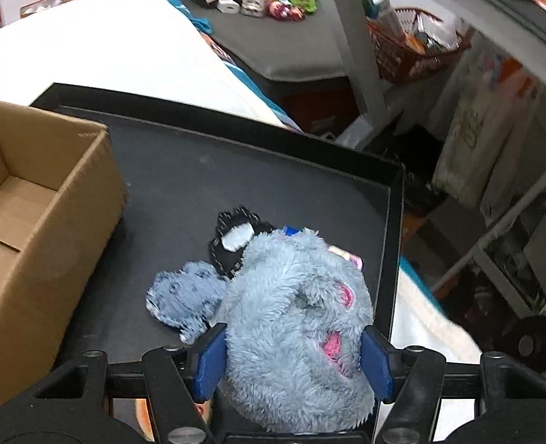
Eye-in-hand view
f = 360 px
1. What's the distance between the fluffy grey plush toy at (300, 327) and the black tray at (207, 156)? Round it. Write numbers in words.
Ten inches.
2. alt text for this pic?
A gripper reaches over a fluffy grey plush in a black tray, with a cardboard box off to the left.
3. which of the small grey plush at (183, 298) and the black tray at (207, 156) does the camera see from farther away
The black tray.
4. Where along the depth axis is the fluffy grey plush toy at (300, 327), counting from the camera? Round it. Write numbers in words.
Five inches.
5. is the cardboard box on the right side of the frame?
No, the cardboard box is on the left side.
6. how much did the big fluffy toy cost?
Can't tell from a photo.
